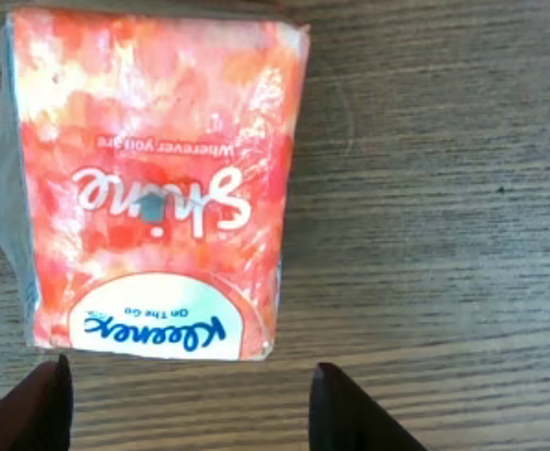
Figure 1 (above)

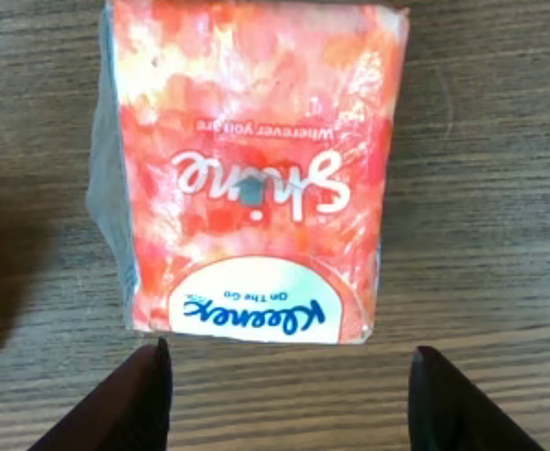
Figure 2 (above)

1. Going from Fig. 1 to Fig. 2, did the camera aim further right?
No.
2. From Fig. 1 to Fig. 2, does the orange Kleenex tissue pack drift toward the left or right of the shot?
Right.
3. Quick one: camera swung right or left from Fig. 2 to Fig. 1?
Right.
